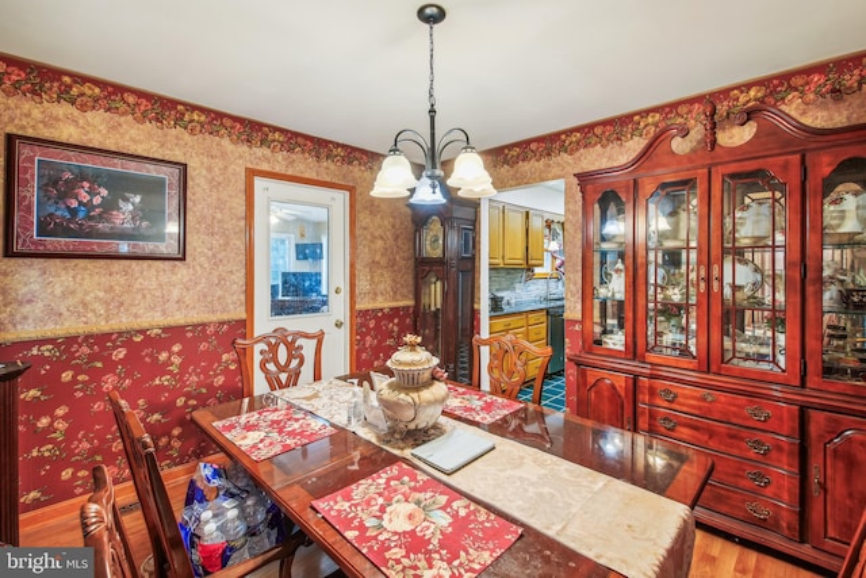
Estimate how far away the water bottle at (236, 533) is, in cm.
136.2
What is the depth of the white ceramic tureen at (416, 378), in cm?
141.1
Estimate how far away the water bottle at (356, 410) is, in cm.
163.5
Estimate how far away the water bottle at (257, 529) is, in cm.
143.9
